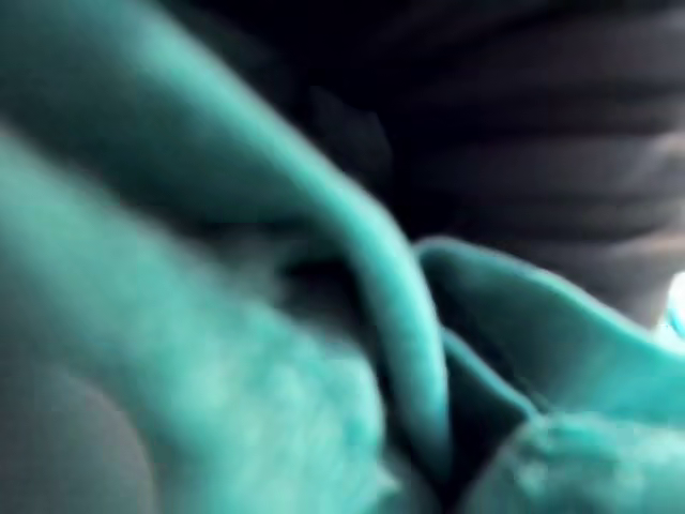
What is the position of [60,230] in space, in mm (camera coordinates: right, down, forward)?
(-33, -4, 36)

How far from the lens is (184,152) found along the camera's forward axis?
0.121 feet

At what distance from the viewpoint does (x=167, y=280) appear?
0.132ft

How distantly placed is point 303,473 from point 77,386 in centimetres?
2.6

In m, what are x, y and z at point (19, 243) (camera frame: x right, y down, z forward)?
(-0.029, -0.002, 0.028)

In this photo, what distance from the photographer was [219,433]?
1.31 inches

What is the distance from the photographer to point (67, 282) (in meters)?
0.036

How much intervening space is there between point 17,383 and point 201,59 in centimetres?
7.1

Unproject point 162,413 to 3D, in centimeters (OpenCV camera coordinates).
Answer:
(-2.1, 1.6, 3.6)

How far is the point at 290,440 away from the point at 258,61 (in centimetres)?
8.5

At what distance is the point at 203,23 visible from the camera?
0.251ft

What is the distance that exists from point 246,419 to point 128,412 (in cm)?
1.2

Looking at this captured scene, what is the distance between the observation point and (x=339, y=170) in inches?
3.81

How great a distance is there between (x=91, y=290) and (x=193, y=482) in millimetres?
24

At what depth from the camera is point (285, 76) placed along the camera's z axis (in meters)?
0.083

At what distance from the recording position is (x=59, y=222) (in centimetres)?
3.6

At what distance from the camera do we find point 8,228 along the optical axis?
0.026m
